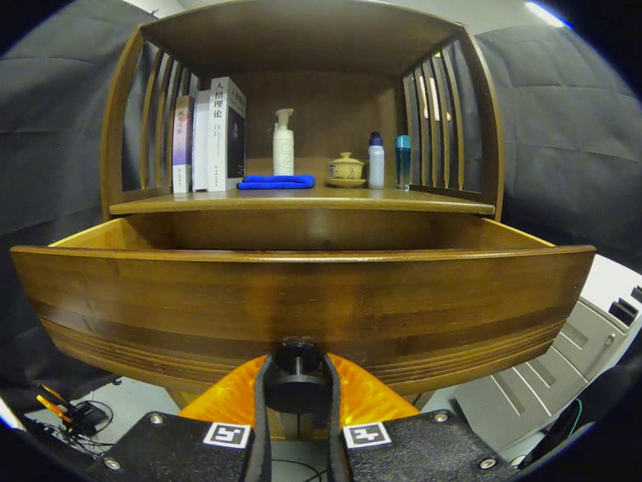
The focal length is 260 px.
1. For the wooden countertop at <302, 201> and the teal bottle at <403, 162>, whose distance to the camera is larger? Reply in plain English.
Between the wooden countertop at <302, 201> and the teal bottle at <403, 162>, the one lying at greater depth is the teal bottle.
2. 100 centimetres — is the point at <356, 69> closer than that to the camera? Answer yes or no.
Yes
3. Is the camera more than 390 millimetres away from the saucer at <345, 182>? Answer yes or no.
Yes
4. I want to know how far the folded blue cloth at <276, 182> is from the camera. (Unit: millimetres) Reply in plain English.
The folded blue cloth at <276, 182> appears at a camera distance of 474 millimetres.
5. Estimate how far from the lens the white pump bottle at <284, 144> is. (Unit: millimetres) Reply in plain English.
The estimated depth of the white pump bottle at <284, 144> from the camera is 497 millimetres.
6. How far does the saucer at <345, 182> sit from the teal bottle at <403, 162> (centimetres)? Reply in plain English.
The vector from the teal bottle at <403, 162> to the saucer at <345, 182> has a length of 15.2 centimetres.
